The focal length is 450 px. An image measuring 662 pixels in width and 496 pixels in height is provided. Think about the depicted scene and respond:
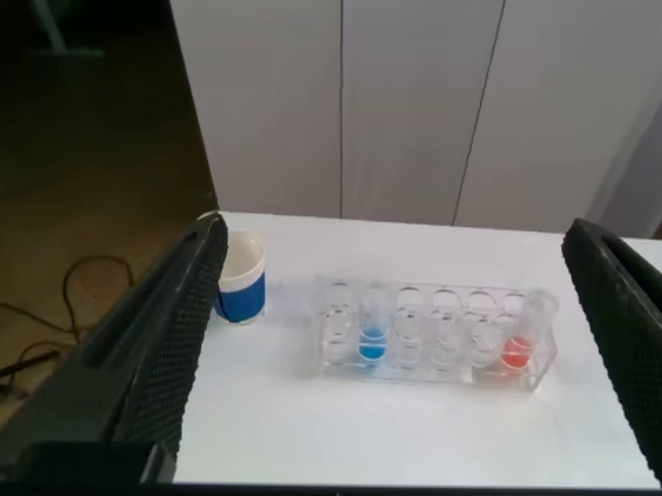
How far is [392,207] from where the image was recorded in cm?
151.1

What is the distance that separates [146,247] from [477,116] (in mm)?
1276

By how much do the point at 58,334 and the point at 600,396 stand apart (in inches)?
60.50

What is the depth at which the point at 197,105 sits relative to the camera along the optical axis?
1.189m

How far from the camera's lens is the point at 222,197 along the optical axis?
1404mm

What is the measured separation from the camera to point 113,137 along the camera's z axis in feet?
7.504

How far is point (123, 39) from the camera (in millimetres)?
3167

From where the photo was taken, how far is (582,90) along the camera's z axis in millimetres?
990

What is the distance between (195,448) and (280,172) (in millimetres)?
1052

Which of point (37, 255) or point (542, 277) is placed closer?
point (542, 277)

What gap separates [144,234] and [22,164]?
86.1 centimetres

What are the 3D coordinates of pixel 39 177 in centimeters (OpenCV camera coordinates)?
(-131.7, -32.2, 206.7)

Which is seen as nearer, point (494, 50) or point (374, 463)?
point (374, 463)

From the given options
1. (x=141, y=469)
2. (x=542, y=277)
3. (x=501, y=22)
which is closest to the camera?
(x=141, y=469)

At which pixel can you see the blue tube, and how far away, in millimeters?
(371, 331), 441 millimeters

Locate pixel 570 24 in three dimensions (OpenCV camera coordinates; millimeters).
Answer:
(526, -493, 945)

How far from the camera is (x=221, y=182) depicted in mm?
1364

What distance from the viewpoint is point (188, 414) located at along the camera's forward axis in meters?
0.446
